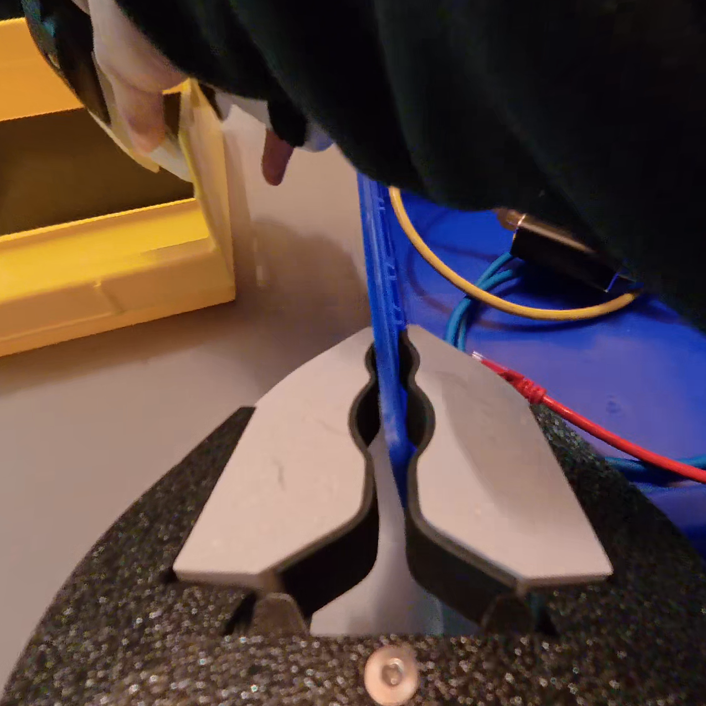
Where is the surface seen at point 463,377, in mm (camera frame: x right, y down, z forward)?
(26, 6, 100)

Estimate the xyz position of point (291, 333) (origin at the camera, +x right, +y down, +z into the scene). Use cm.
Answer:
(-3.4, -1.1, 26.9)

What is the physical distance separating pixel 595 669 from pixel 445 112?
0.07 meters

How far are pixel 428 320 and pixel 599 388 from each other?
3.63 inches

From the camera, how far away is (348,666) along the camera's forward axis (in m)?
0.05

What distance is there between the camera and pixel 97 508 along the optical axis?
214mm

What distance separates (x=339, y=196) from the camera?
1.174ft

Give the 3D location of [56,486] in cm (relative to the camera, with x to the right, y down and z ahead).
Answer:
(-13.9, 6.4, 22.5)

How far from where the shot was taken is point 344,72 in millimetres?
65

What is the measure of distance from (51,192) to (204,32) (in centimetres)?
31.5

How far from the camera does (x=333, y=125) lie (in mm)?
76

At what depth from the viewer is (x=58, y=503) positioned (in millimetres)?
219

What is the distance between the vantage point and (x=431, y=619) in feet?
0.52

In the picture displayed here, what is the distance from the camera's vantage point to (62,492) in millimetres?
223

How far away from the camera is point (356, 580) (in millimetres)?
74

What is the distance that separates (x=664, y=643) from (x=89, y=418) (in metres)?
0.27
